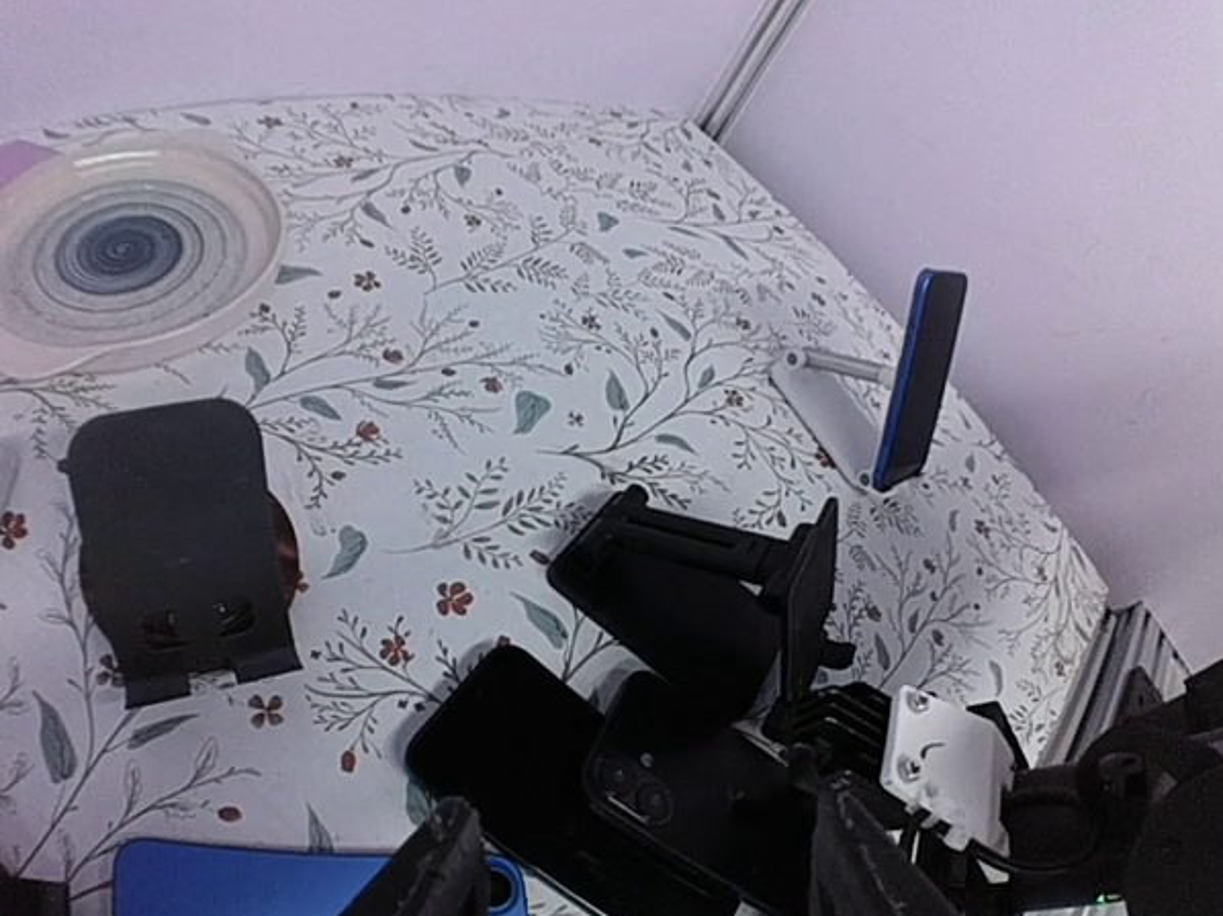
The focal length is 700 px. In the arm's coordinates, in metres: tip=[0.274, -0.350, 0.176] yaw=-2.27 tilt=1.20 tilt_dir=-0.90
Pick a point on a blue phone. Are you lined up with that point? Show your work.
Blue phone: pixel (201, 912)
Where the gripper would land if lowered straight down: (433, 901)
Offset right in the picture ≈ -0.080 m
Offset up in the picture ≈ -0.021 m
Picture right, in the arm's axes = (cos(yaw), sin(yaw)) = (cos(-2.27), sin(-2.27)) = (-0.644, -0.765)
Picture up, in the arm's axes = (-sin(yaw), cos(yaw)) = (0.765, -0.644)
Move = offset right × picture right + offset up × picture up = -0.080 × (-0.644, -0.765) + (-0.021) × (0.765, -0.644) = (0.035, 0.075) m
Goal = tip + move = (0.274, -0.350) + (0.035, 0.075) = (0.309, -0.275) m
Distance to move = √(0.035² + 0.075²) = 0.083 m
Lined up (within 0.02 m)? 0.083 ≥ 0.02, so no
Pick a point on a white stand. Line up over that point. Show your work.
White stand: pixel (806, 375)
Where the gripper would land if lowered straight down: (433, 901)
Offset right in the picture ≈ 0.207 m
Offset up in the picture ≈ 0.364 m
Picture right, in the arm's axes = (cos(yaw), sin(yaw)) = (cos(-2.27), sin(-2.27)) = (-0.644, -0.765)
Picture up, in the arm's axes = (-sin(yaw), cos(yaw)) = (0.765, -0.644)
Move = offset right × picture right + offset up × picture up = 0.207 × (-0.644, -0.765) + 0.364 × (0.765, -0.644) = (0.145, -0.393) m
Goal = tip + move = (0.274, -0.350) + (0.145, -0.393) = (0.419, -0.743) m
Distance to move = √(0.145² + (-0.393)²) = 0.419 m
Lined up before moving (within 0.02 m)? 0.419 ≥ 0.02, so no
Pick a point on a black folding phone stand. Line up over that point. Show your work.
Black folding phone stand: pixel (185, 591)
Where the gripper would land if lowered straight down: (433, 901)
Offset right in the picture ≈ -0.108 m
Offset up in the picture ≈ 0.079 m
Picture right, in the arm's axes = (cos(yaw), sin(yaw)) = (cos(-2.27), sin(-2.27)) = (-0.644, -0.765)
Picture up, in the arm's axes = (-sin(yaw), cos(yaw)) = (0.765, -0.644)
Move = offset right × picture right + offset up × picture up = -0.108 × (-0.644, -0.765) + 0.079 × (0.765, -0.644) = (0.130, 0.032) m
Goal = tip + move = (0.274, -0.350) + (0.130, 0.032) = (0.404, -0.318) m
Distance to move = √(0.130² + 0.032²) = 0.134 m
Lined up before moving (within 0.02 m)? 0.134 ≥ 0.02, so no
